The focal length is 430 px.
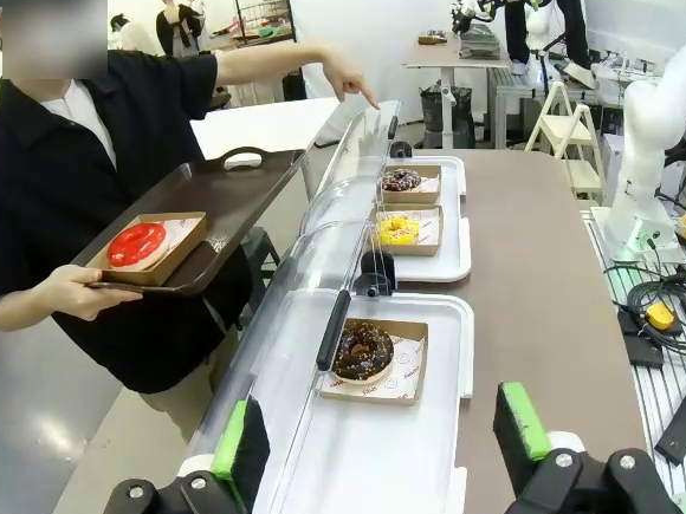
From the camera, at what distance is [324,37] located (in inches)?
107.51

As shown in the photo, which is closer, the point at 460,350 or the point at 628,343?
the point at 460,350

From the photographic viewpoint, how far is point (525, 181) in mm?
931

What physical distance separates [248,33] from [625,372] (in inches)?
167.54

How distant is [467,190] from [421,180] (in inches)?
4.45

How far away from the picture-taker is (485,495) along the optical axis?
0.416 meters

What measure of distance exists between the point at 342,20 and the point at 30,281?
2.738m

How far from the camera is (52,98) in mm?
476

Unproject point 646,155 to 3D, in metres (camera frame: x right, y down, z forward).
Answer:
(0.675, -0.233, 0.770)

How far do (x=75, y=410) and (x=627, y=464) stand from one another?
2089 mm

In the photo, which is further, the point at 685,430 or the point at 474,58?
the point at 474,58

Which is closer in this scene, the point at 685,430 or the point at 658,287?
the point at 685,430

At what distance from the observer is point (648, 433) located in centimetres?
55.6

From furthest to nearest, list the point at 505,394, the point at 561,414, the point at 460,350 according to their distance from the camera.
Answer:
1. the point at 460,350
2. the point at 561,414
3. the point at 505,394

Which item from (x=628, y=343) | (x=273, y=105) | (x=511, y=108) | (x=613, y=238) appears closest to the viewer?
(x=628, y=343)

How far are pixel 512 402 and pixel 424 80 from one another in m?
3.085

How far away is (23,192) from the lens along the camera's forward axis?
45.9 cm

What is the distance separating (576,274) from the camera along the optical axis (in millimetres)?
671

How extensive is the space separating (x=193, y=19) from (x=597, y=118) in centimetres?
368.8

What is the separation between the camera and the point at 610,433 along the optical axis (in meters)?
0.438

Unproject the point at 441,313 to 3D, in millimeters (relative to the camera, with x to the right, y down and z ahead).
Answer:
(149, 85, 630)

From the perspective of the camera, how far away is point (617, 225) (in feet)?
2.967

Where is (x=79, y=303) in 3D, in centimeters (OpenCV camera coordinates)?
(-30.4, 5.1, 42.9)
